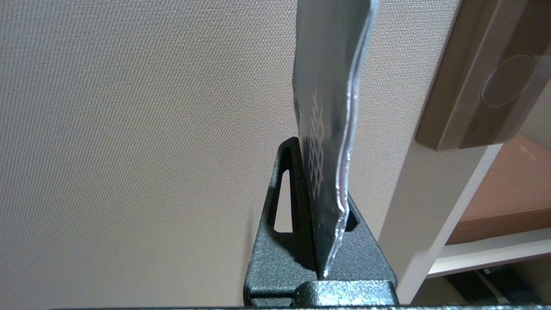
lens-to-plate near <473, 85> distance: 176 millimetres
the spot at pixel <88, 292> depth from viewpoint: 237 millimetres
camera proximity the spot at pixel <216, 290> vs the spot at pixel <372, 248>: the spot at pixel <372, 248>
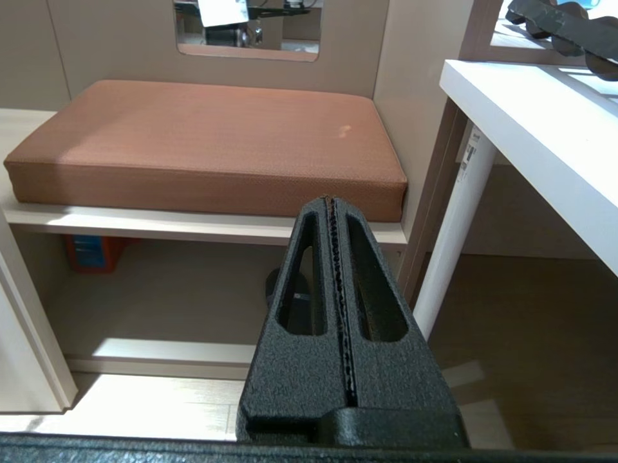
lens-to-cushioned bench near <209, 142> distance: 749 millimetres
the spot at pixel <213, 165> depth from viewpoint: 682 millimetres
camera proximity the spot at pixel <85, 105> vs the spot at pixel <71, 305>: the spot at pixel <85, 105>
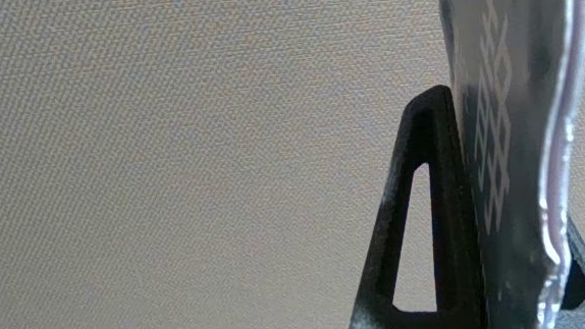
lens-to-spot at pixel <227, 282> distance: 258 millimetres
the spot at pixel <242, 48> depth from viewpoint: 194 millimetres
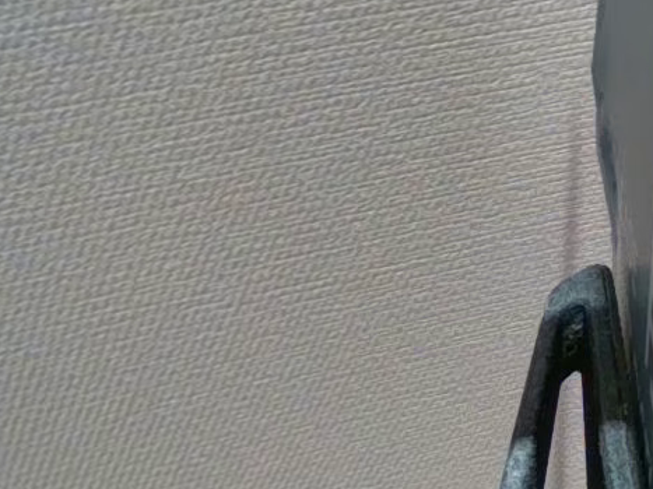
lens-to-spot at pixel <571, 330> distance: 114 millimetres
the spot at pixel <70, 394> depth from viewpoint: 168 millimetres
